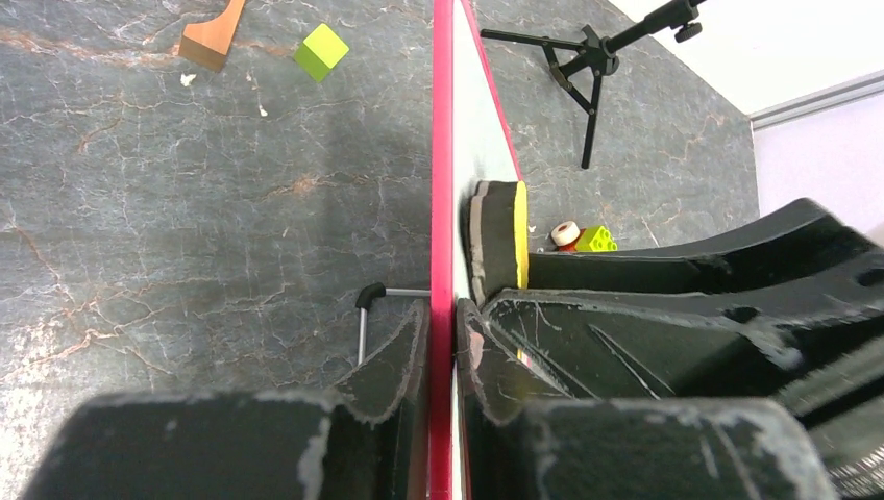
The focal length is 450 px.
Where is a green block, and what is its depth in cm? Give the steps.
Location: (321, 51)
Edge pixels: (304, 69), (338, 35)
Size in the image = sqrt((338 - 304)^2 + (69 - 35)^2) = 48 px
Physical size: about 3.5 cm
Distance = focal length * physical size / size in the image = 450 * 3.5 / 48 = 32.8 cm
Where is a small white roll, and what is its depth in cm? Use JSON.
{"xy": [563, 232], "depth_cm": 45.0}
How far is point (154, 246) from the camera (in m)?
0.261
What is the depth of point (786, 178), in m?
0.839
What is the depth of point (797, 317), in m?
0.123
